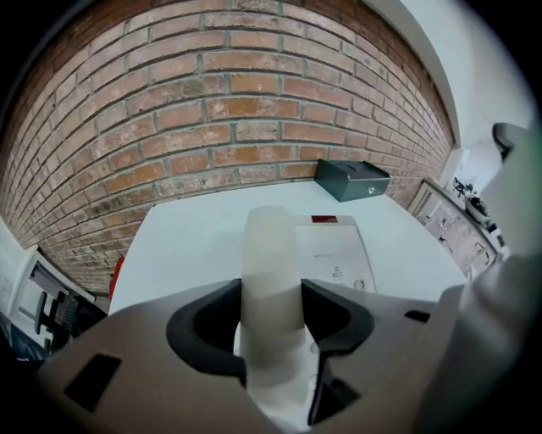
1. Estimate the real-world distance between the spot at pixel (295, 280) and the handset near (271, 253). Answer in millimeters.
32 millimeters
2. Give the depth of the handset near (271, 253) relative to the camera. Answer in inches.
4.4 inches
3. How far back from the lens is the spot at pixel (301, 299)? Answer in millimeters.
98 millimeters
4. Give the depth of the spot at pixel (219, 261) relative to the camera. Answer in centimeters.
20.8 centimeters
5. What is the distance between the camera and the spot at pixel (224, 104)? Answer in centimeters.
23.0 centimeters
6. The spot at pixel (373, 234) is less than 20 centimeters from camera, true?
no
